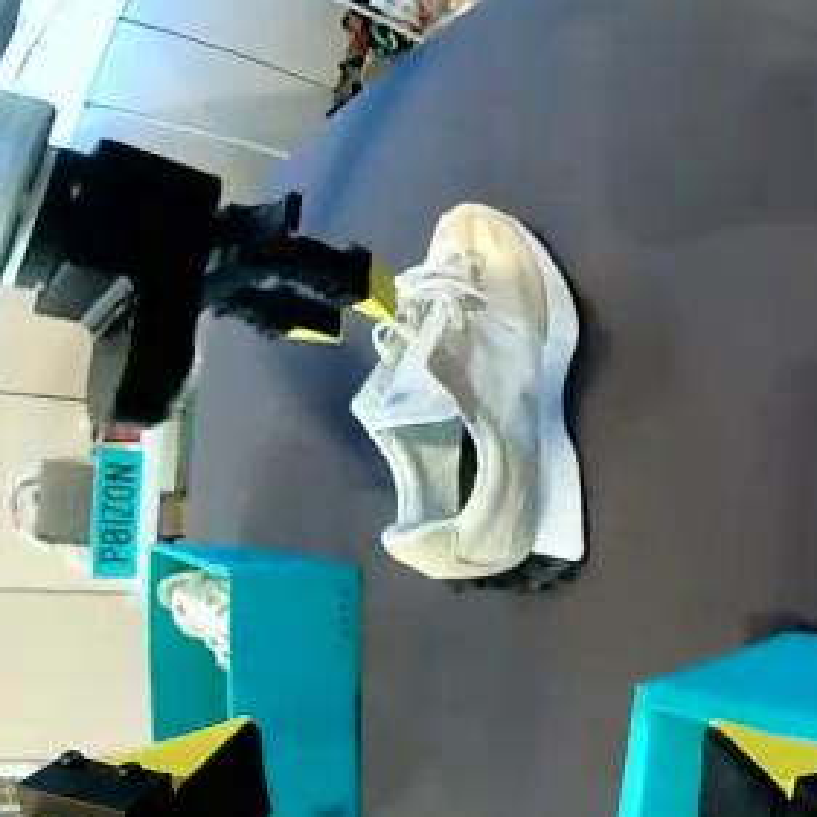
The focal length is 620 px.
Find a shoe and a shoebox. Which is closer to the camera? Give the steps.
Shoe: pixel (460, 399), depth ≈ 35.1 cm
Shoebox: pixel (292, 681), depth ≈ 54.0 cm
Comparison: 35.1 < 54.0
Closer: shoe
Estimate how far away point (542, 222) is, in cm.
44.4
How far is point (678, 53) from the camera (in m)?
0.349
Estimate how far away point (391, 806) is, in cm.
54.2
